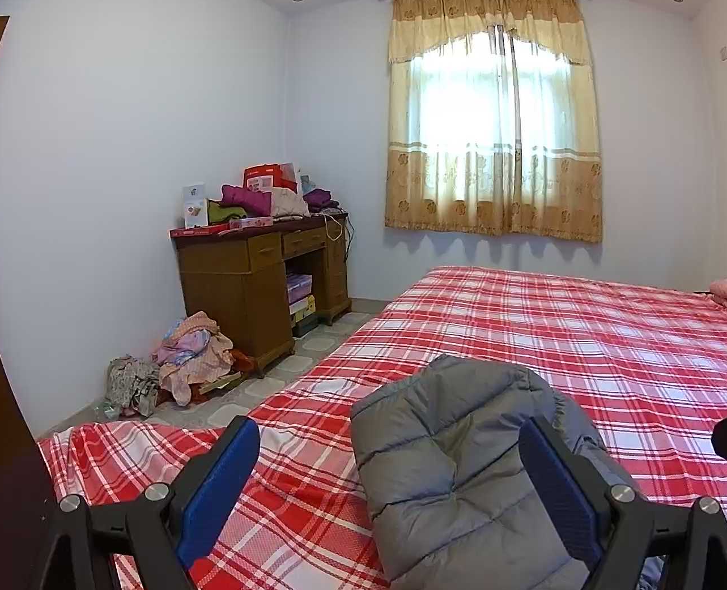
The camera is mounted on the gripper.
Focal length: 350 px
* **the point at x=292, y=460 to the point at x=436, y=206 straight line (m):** 2.0
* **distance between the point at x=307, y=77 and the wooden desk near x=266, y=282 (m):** 1.7
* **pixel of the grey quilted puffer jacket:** x=458, y=475
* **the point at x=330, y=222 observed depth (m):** 2.2
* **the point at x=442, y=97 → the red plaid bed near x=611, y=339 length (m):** 1.9
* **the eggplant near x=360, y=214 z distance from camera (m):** not in this picture
